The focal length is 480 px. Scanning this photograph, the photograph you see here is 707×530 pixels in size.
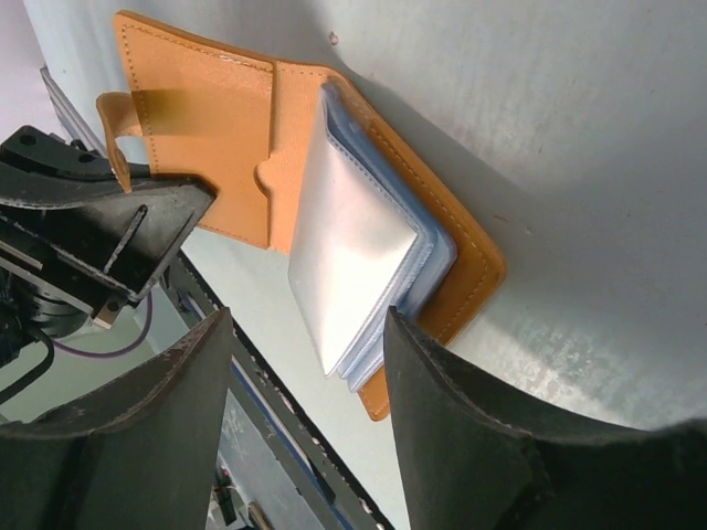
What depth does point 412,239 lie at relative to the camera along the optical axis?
0.134 m

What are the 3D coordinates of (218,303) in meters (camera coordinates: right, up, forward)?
(-0.113, -0.032, 0.390)

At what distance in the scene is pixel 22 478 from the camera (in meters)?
0.044

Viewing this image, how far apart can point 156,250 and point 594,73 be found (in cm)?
20.6

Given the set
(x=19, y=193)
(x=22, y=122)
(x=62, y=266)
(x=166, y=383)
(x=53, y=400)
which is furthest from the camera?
(x=53, y=400)

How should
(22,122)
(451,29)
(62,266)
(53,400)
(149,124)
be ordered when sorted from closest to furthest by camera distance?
(451,29)
(149,124)
(62,266)
(22,122)
(53,400)

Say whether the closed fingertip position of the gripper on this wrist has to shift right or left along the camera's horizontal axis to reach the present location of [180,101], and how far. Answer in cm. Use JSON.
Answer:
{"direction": "left", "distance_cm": 4.9}

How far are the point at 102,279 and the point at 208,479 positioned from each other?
0.532ft

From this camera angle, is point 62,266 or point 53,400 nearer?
point 62,266

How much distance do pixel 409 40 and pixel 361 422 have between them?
19.2cm

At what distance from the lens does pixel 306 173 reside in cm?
17.4

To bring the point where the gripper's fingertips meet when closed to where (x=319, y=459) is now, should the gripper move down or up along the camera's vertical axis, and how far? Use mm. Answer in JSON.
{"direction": "down", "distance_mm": 122}

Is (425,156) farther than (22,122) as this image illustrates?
No

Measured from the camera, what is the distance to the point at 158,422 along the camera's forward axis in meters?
0.074

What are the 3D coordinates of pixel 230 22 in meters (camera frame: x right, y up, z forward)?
(-0.050, 0.097, 0.187)

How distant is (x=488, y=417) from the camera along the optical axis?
7.3cm

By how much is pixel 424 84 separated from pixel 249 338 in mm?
277

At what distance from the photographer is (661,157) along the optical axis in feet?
0.297

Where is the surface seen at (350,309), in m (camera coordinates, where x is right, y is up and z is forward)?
(-0.001, -0.015, 0.165)

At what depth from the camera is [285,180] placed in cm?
19.0

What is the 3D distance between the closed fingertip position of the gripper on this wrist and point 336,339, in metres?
0.032

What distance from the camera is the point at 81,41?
39.0 cm

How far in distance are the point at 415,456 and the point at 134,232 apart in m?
0.180

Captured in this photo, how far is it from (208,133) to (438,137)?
0.095 m

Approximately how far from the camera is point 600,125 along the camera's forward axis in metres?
0.096

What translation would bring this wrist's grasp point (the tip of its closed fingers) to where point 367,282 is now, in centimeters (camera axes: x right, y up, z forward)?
(1.9, 1.2, 0.3)

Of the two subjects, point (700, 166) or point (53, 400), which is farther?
point (53, 400)
